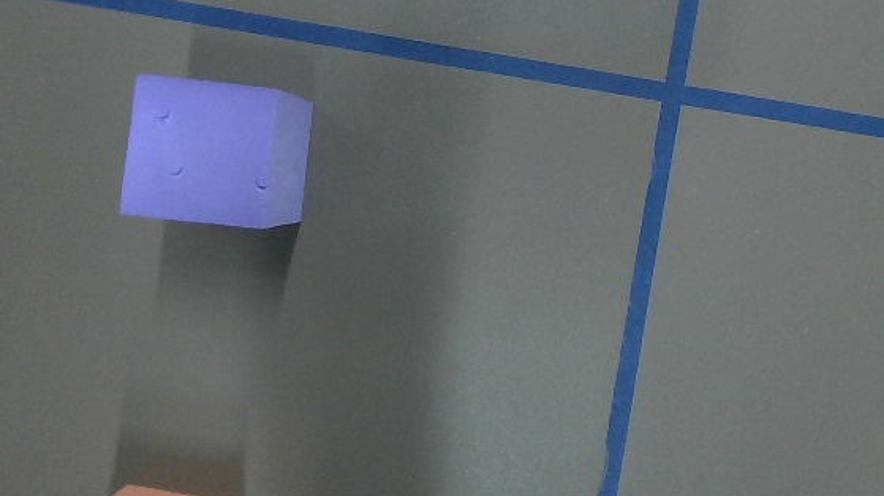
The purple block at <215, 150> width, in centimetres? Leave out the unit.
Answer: 7.9
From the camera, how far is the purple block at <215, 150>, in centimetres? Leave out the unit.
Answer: 30.9
